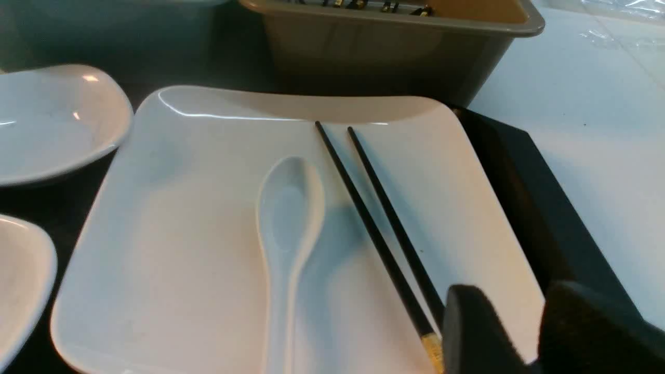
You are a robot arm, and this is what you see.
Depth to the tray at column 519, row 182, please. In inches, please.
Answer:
12.3 inches.
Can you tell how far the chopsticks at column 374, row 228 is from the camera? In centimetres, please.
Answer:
28.8 centimetres.
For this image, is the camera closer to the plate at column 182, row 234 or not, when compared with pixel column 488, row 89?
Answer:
Yes.
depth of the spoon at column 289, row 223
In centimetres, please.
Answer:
28.6 centimetres.
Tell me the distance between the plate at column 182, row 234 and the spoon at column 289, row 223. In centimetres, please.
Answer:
6.2 centimetres.
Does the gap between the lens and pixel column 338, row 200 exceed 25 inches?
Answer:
No.
